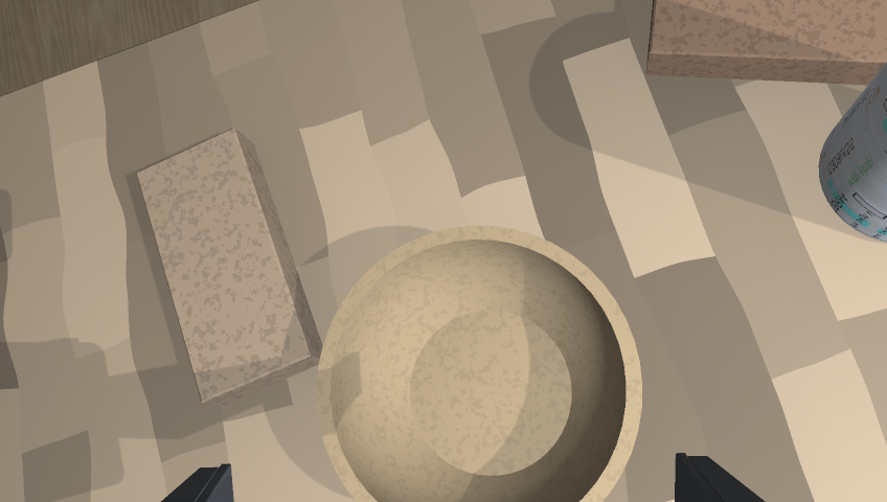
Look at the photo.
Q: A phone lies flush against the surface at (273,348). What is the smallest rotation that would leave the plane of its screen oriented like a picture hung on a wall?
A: 90 deg.
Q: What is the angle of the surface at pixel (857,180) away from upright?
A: 0 deg.
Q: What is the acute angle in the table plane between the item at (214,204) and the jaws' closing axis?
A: 70 deg.
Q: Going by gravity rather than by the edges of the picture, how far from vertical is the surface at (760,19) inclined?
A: 90 deg.
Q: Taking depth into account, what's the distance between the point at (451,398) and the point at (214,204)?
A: 120 mm.
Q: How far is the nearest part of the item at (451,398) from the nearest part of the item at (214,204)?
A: 20 mm.
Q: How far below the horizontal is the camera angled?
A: 73 deg.
